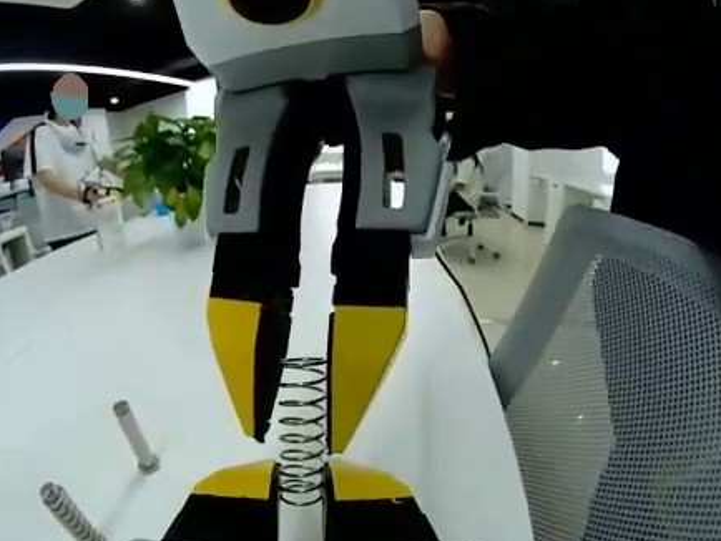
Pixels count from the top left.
For the point at (397, 102) versus the bare pin at pixel (135, 435), the deeper object is the bare pin at pixel (135, 435).
For the point at (83, 304) versus the point at (70, 45), the deeper object is the point at (70, 45).
For the point at (482, 409) versus the point at (83, 165), the deeper object is the point at (83, 165).
